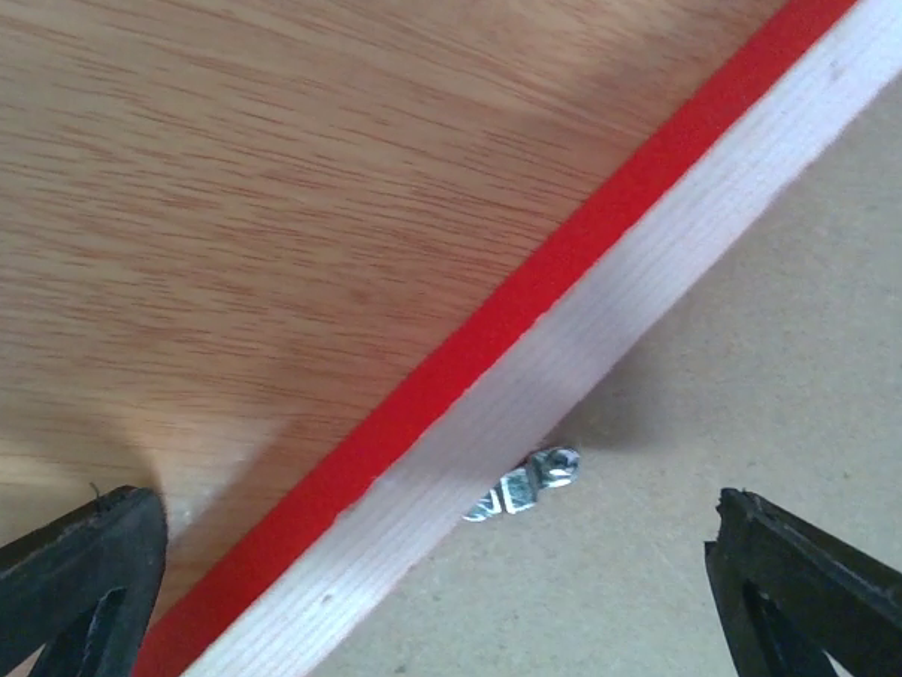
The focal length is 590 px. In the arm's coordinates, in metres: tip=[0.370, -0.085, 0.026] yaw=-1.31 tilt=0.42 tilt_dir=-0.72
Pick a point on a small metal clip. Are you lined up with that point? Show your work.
Small metal clip: at (550, 468)
Where the gripper would land: (435, 522)
Gap right in the picture ≈ 0.026 m
Gap up in the picture ≈ 0.001 m
Picture right, in the arm's axes = (cos(yaw), sin(yaw)) = (cos(-1.31), sin(-1.31)) = (0.258, -0.966)
Picture up, in the arm's axes = (-sin(yaw), cos(yaw)) = (0.966, 0.258)
Move = gap right × picture right + gap up × picture up = 0.026 × (0.258, -0.966) + 0.001 × (0.966, 0.258) = (0.008, -0.025) m
Target = tip + move = (0.370, -0.085) + (0.008, -0.025) = (0.378, -0.110) m
Distance to move = √(0.008² + (-0.025)²) = 0.026 m
Lined up (within 0.02 m)? 0.026 ≥ 0.02, so no
